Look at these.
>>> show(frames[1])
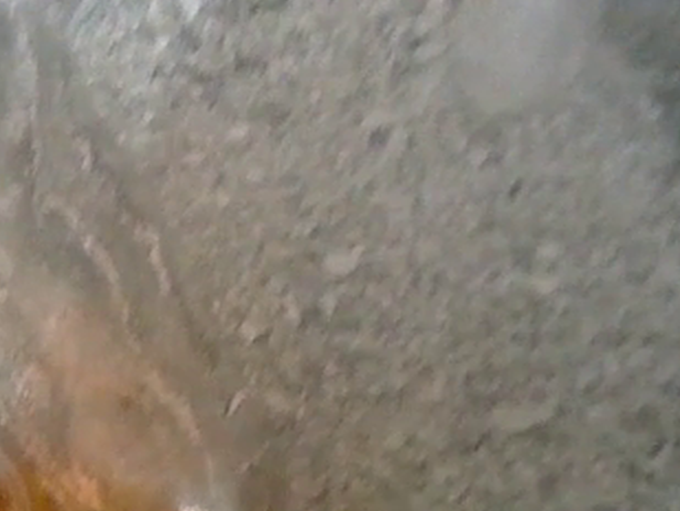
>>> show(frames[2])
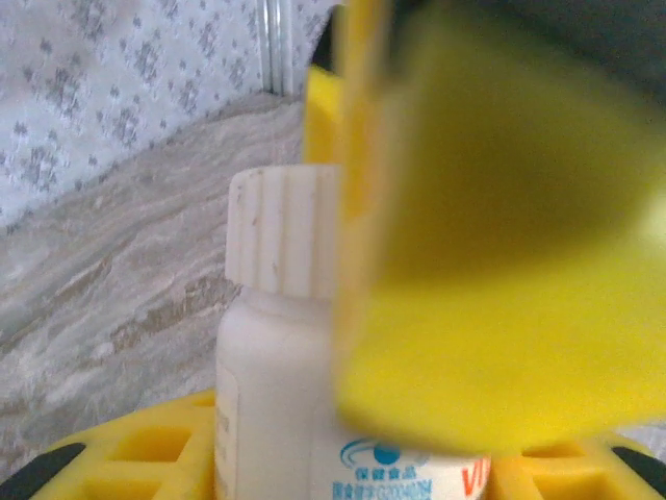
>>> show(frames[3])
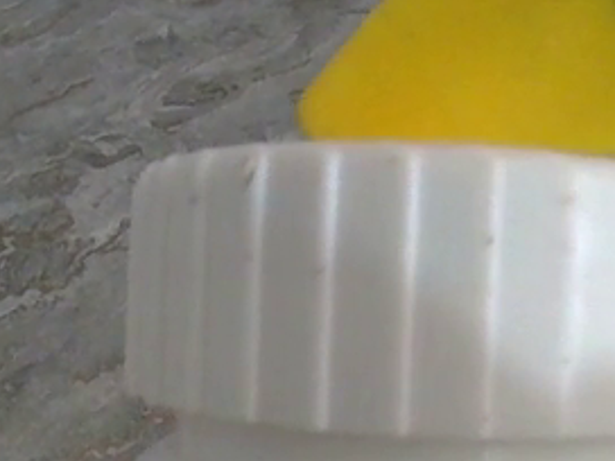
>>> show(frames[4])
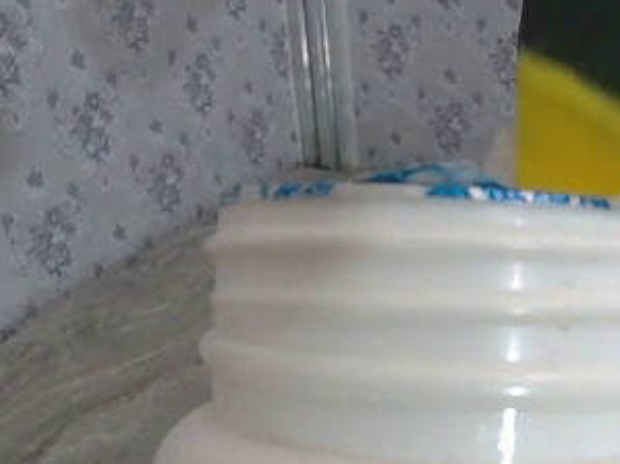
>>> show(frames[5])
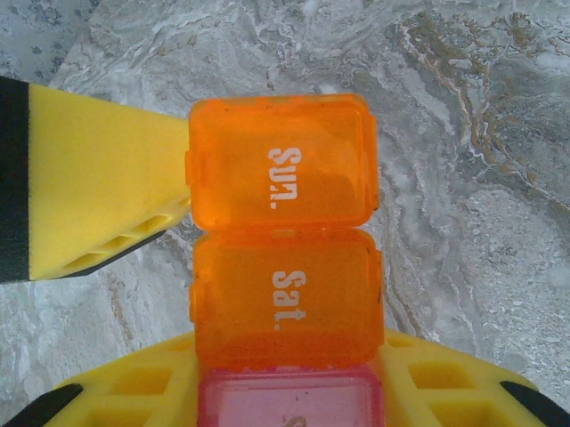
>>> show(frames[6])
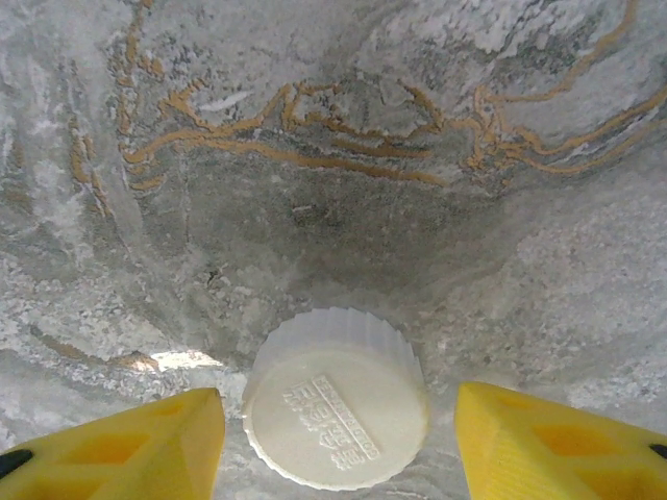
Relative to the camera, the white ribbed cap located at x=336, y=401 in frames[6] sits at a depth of 8.5 cm.
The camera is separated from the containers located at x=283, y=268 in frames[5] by 7.2 cm.
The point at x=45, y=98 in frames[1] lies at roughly 10.3 cm from the camera.
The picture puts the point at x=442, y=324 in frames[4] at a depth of 5.2 cm.
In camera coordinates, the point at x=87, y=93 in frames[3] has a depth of 44.2 cm.
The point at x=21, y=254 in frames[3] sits 36.8 cm from the camera.
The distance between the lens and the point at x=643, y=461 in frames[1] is 8.1 cm.
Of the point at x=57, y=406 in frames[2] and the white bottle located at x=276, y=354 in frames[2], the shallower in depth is the white bottle located at x=276, y=354 in frames[2].
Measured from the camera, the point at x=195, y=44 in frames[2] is 57.4 cm away.
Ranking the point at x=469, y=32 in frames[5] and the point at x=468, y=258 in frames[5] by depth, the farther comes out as the point at x=469, y=32 in frames[5].
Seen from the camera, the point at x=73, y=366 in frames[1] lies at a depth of 10.7 cm.
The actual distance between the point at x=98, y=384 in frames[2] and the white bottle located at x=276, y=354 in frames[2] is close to 31.6 cm.
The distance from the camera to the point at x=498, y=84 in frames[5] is 23.6 cm.
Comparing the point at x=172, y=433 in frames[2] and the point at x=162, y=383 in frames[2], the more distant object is the point at x=162, y=383 in frames[2].
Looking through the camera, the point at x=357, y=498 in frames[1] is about 9.3 cm away.
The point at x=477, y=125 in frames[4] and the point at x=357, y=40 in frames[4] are 13.9 cm apart.
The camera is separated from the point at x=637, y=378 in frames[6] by 9.7 cm.
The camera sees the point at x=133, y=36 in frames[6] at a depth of 7.8 cm.
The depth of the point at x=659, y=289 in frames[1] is 7.9 cm.
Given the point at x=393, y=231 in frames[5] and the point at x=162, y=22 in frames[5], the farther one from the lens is the point at x=162, y=22 in frames[5].
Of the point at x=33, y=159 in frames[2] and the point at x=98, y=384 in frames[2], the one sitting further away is the point at x=33, y=159 in frames[2].
